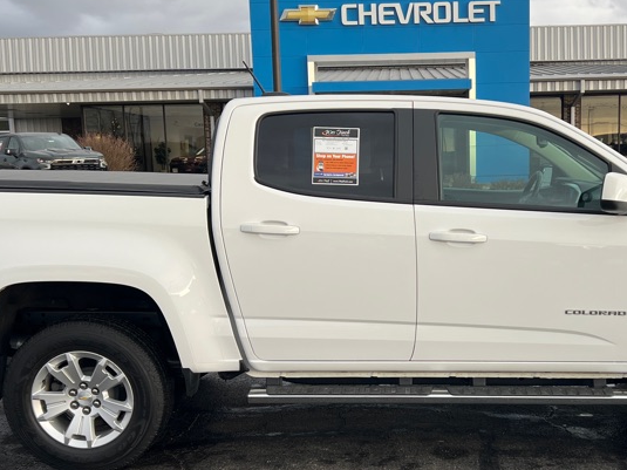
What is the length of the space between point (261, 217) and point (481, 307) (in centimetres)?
124

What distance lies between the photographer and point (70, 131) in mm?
39446

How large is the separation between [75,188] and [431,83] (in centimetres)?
1947

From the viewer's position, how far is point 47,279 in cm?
467

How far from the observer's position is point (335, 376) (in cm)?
479

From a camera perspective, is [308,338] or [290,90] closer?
[308,338]

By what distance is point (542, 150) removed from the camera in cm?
472

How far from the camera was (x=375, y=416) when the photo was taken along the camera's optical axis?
223 inches

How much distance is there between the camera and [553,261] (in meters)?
4.49

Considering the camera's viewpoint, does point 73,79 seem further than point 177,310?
Yes

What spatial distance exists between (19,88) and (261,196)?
1135 inches

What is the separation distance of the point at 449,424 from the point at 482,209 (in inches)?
63.0

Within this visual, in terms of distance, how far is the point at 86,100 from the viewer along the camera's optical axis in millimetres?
30470

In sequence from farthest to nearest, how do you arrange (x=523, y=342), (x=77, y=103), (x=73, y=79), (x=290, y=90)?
(x=73, y=79), (x=77, y=103), (x=290, y=90), (x=523, y=342)

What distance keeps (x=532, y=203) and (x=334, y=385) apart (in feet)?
4.84

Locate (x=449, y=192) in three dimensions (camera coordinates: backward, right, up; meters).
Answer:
(-4.64, 0.72, 0.22)

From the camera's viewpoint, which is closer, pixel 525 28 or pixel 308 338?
pixel 308 338

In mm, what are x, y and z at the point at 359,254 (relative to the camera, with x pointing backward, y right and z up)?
(-4594, 241, -105)

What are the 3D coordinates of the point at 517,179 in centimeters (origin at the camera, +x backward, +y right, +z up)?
(-474, 111, 30)

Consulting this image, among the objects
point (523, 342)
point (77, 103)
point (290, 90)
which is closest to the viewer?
point (523, 342)

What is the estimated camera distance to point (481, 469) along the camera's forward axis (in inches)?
182

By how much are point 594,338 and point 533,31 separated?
37.8 m

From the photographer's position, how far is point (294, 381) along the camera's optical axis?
4.93 meters
